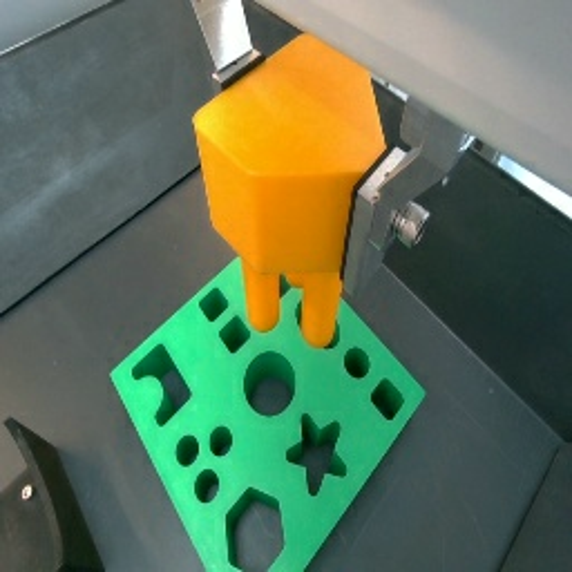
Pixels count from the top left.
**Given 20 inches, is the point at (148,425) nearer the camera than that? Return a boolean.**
True

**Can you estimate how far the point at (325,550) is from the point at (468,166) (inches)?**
12.0 inches

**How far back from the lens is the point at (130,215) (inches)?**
20.1 inches

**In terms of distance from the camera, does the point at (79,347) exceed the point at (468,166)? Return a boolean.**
True

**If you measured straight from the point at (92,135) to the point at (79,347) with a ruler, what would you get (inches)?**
8.5 inches

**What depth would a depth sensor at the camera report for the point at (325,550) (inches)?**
13.0 inches

